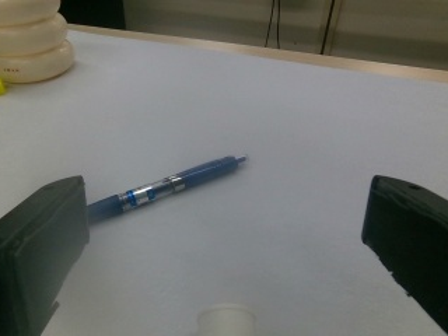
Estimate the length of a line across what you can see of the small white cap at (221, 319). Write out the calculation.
True size ~ 2.6 cm
Edge pixels: (198, 319), (255, 319)
Size in the image = 255 - 198 = 57 px
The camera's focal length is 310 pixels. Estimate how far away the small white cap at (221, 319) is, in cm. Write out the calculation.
Depth = focal length * true size / size in the image = 310 * 2.6 / 57 = 14.1 cm
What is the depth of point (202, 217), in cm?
18.9
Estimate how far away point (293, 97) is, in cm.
30.7
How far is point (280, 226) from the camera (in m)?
0.182
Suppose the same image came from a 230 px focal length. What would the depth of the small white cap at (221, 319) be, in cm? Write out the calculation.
Depth = focal length * true size / size in the image = 230 * 2.6 / 57 = 10.5 cm
